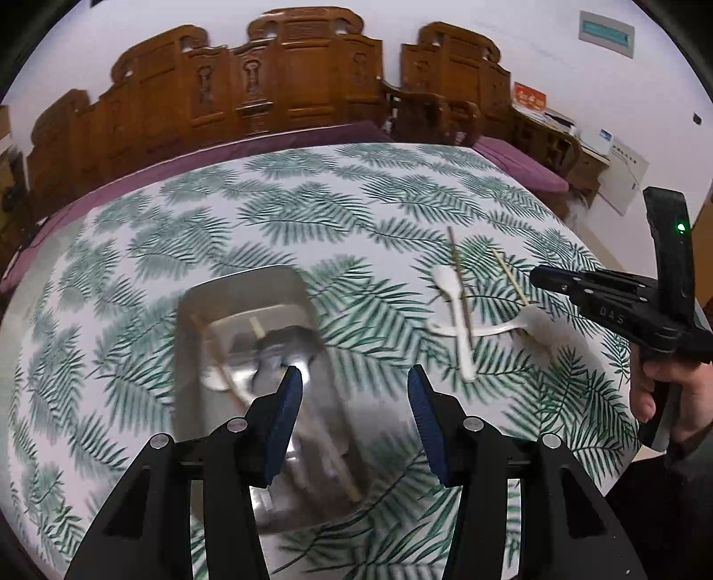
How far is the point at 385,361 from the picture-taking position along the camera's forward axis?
0.247m

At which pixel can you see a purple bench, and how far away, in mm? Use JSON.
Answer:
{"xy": [312, 134], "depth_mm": 977}

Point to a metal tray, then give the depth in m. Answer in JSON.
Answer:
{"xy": [196, 321], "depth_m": 0.236}

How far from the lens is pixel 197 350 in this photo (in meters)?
0.231

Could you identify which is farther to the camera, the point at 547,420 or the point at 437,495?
the point at 547,420

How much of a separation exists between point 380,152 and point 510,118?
4.156 ft

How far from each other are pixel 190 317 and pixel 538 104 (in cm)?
203.4

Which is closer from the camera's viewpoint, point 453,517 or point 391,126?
point 453,517

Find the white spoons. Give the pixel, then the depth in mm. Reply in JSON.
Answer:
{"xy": [455, 308], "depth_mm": 283}

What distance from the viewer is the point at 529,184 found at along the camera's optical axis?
85.4 cm

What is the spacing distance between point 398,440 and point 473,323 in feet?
0.493

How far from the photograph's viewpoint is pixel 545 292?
31.6 cm

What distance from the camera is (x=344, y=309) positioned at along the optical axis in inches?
11.08

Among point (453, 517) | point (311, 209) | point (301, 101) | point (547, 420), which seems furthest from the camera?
point (301, 101)

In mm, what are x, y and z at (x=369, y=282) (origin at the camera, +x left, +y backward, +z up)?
(-15, -307, 23)

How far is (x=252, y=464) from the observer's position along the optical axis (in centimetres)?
6.3

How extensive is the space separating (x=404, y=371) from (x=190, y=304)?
8.18 inches

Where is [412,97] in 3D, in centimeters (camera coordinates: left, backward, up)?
(-20.0, -75.7, 73.3)

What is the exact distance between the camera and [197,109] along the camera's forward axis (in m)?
0.835

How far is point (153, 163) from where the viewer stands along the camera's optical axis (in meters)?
0.894
